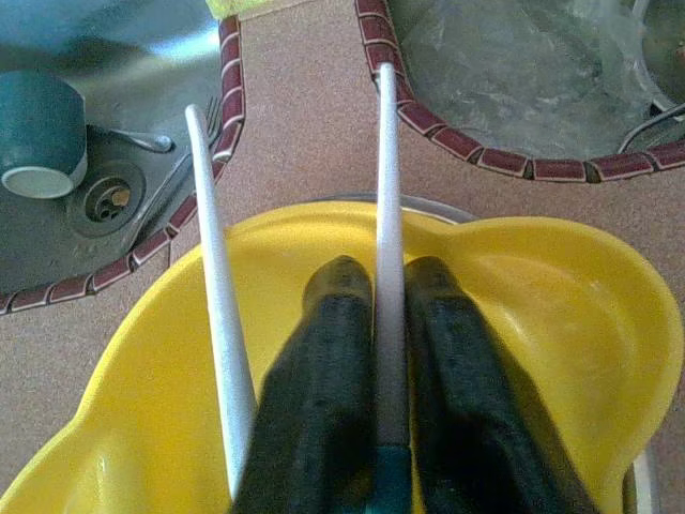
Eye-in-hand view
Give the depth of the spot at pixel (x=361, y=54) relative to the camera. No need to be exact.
22 cm
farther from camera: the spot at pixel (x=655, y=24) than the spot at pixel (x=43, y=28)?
nope
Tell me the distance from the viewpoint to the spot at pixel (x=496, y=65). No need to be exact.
34 cm
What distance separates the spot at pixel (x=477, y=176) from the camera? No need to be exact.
18 cm
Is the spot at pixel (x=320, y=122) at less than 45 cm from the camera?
yep
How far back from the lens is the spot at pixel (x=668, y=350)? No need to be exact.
8 cm
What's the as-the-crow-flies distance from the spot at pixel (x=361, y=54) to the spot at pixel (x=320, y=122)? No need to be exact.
4 cm
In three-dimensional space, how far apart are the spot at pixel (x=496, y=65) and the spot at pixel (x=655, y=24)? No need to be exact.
13 cm
